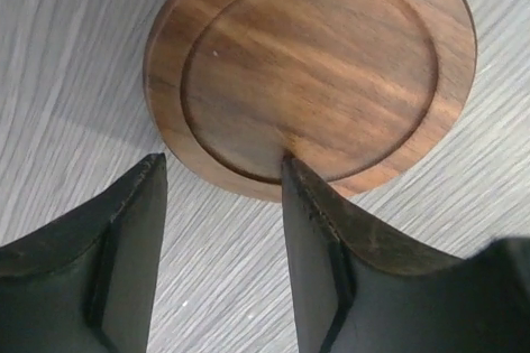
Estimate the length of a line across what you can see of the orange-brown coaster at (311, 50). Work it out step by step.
Actual span ≈ 8.4 cm
Opposite edges: (144, 71), (475, 50)
Span in the image = √((475 - 144)² + (71 - 50)²) = 332 px
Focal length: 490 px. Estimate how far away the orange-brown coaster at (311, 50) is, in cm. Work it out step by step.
Distance from the camera = focal length · actual span / span in the image = 490 · 8.4 / 332 = 12.4 cm
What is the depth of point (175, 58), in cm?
12.1
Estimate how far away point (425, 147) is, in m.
0.141
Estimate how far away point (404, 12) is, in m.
0.117
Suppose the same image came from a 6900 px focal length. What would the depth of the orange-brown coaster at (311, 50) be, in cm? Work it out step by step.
Distance from the camera = focal length · actual span / span in the image = 6900 · 8.4 / 332 = 174.6 cm
